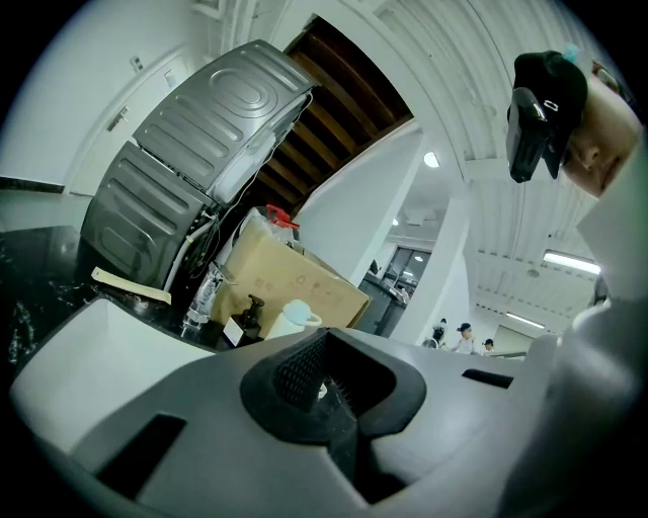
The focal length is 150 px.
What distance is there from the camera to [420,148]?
1052mm

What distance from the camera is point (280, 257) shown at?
0.442 m

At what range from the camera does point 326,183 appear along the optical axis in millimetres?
2223

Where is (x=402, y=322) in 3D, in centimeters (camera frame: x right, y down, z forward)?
(74.2, 64.2, 130.9)

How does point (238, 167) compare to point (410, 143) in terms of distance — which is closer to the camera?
point (238, 167)

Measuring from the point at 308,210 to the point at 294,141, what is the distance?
972 millimetres

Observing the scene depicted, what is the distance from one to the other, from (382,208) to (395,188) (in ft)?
0.655

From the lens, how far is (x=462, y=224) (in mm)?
1303

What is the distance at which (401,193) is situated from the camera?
999 millimetres

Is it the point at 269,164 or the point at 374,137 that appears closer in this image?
the point at 374,137

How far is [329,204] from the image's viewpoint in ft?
5.703

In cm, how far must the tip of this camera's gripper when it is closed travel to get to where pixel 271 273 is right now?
37.1

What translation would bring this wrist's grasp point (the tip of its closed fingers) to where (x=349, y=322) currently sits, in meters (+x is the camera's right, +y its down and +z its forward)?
(0.107, 0.258, 0.563)

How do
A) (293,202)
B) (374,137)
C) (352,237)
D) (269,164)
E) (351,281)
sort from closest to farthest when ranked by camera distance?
(351,281) < (352,237) < (374,137) < (269,164) < (293,202)

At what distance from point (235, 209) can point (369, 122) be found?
2.036 m

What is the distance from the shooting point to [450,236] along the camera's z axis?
4.451 ft

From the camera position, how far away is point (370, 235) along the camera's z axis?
0.970 metres

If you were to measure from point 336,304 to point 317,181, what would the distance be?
1.759 meters

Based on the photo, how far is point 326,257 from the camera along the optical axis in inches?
47.38

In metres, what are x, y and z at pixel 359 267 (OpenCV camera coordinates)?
(0.214, 0.074, 0.922)

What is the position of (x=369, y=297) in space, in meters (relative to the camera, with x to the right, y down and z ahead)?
(0.205, 0.198, 0.682)

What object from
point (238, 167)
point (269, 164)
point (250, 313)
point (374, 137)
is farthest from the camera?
point (269, 164)

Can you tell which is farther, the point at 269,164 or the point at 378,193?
the point at 269,164

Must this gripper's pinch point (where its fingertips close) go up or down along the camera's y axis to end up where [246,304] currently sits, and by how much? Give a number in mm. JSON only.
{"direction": "down", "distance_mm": 96}

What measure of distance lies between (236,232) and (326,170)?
1.321 meters

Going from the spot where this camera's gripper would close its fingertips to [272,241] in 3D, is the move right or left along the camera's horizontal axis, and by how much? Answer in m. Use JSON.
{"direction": "left", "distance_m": 0.156}

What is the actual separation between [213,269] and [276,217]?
17.01 inches
